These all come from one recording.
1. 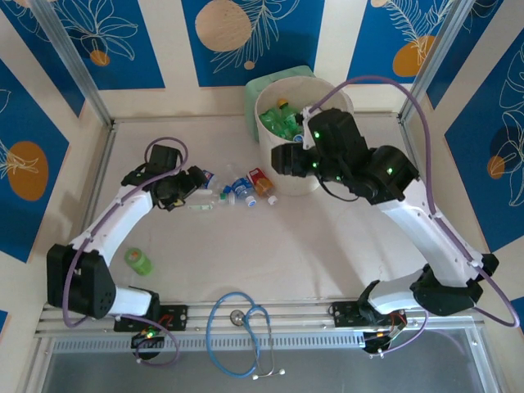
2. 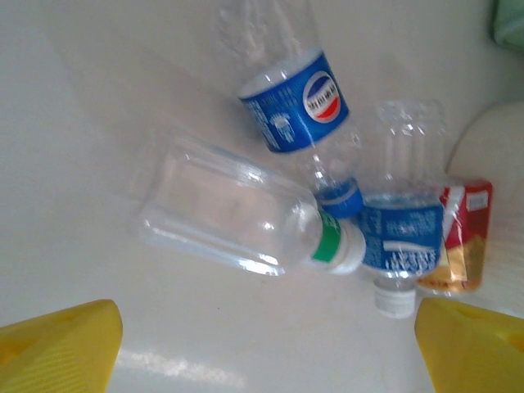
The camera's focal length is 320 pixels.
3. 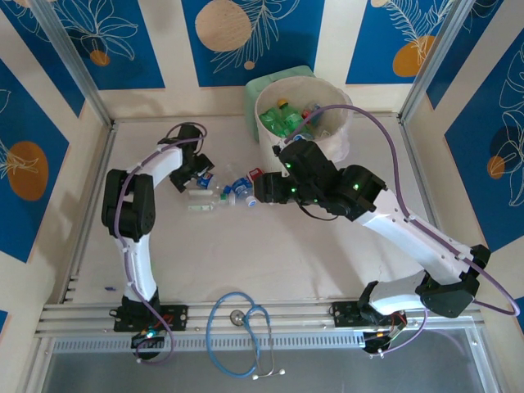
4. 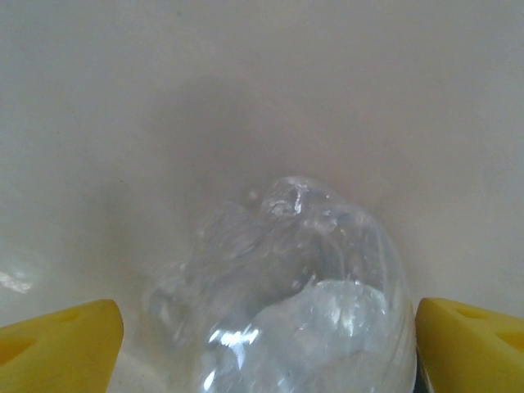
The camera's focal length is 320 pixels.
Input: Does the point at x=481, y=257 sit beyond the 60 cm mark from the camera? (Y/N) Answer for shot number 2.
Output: N.
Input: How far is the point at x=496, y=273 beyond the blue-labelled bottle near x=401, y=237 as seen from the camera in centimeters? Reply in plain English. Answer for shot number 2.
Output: Around 6.2 cm, I think.
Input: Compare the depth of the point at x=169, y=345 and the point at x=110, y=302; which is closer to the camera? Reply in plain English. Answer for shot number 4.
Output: The point at x=110, y=302 is nearer.
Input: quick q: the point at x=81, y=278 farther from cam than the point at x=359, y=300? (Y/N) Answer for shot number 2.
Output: N.
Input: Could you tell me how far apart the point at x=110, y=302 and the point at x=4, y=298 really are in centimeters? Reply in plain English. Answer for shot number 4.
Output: Somewhere around 4.2 cm.
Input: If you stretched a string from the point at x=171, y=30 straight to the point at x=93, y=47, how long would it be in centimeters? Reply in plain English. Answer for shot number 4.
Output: Best guess: 2.2 cm.
